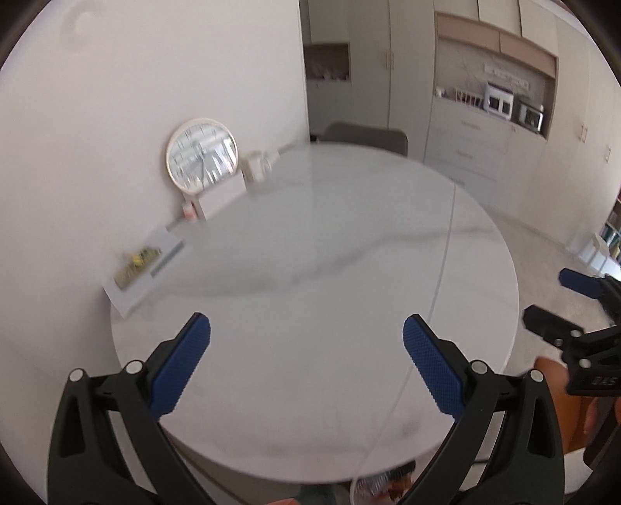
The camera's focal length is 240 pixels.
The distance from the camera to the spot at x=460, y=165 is 71.3in.
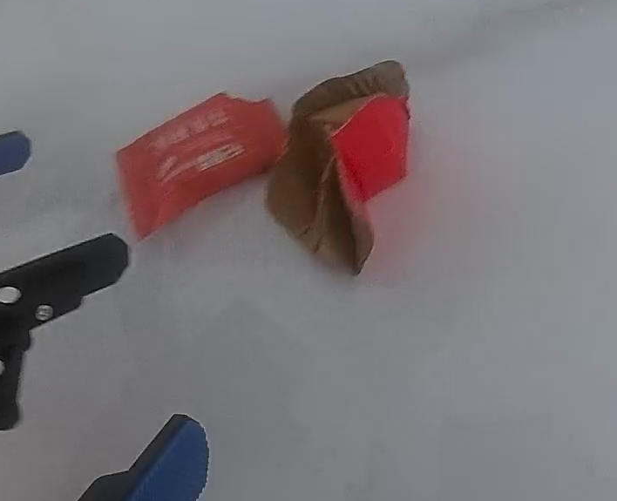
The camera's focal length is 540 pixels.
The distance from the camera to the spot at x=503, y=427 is 6.7in.
